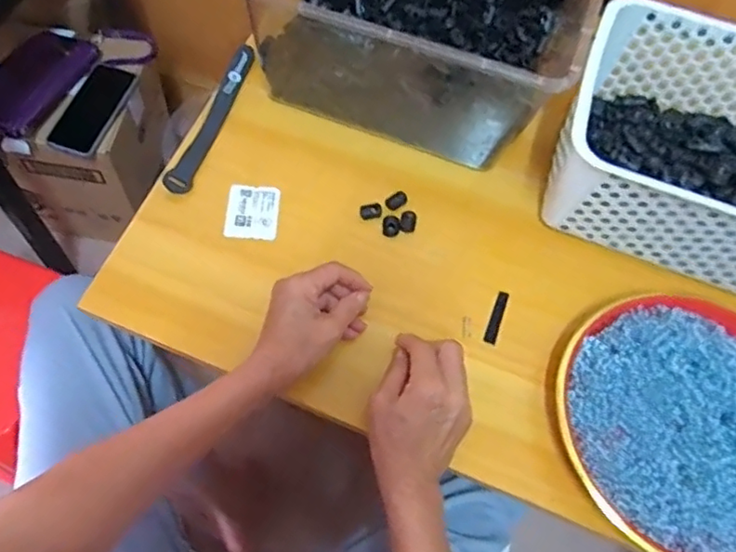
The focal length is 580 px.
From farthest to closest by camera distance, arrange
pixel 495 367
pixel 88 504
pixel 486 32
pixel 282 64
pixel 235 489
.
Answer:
1. pixel 235 489
2. pixel 486 32
3. pixel 282 64
4. pixel 495 367
5. pixel 88 504

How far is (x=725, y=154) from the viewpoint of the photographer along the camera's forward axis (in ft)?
1.921

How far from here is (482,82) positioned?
624 millimetres

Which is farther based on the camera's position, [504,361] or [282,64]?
[282,64]

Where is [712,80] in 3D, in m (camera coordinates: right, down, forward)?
(0.318, -0.185, 0.611)

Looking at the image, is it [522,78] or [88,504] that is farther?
[522,78]

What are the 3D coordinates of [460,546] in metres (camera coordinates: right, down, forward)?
(0.088, 0.270, 0.597)

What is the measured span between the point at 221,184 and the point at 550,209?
1.015 ft

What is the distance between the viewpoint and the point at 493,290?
55.4cm

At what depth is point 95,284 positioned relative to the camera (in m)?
0.497

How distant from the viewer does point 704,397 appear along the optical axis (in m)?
0.504

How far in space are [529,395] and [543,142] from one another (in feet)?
0.890

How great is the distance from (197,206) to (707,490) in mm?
481

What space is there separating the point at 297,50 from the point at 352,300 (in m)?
0.274

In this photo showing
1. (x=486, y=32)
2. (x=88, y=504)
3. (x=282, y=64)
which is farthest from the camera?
(x=486, y=32)

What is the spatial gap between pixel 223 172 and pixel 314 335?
21.5cm

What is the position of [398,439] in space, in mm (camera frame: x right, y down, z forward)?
(20, 120, 435)

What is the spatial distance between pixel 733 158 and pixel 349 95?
0.356m

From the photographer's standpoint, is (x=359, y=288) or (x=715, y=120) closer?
(x=359, y=288)

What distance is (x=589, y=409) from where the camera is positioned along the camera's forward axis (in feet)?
1.625

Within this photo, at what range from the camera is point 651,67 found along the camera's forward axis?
61.7 cm

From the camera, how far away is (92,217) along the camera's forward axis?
3.398 feet

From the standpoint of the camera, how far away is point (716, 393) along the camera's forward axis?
0.506m
